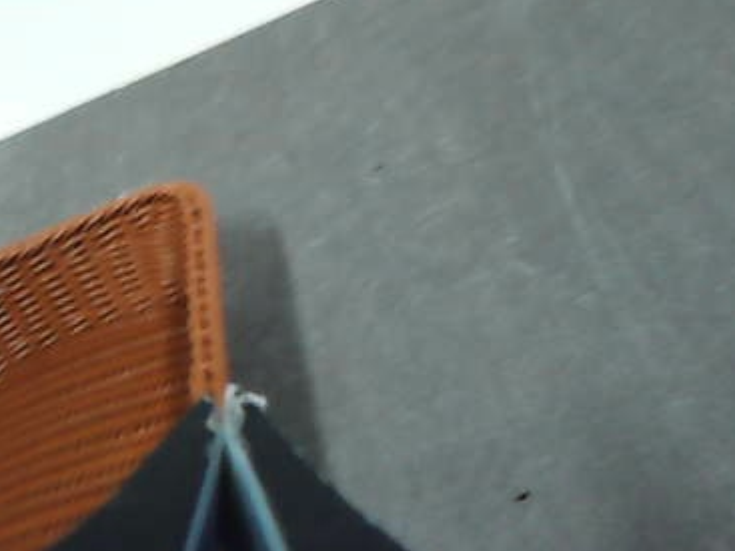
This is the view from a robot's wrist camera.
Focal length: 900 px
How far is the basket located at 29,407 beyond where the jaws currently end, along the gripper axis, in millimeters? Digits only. 282
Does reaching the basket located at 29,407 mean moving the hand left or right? left
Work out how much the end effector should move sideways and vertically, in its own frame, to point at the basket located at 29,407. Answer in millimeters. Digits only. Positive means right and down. -103, 171
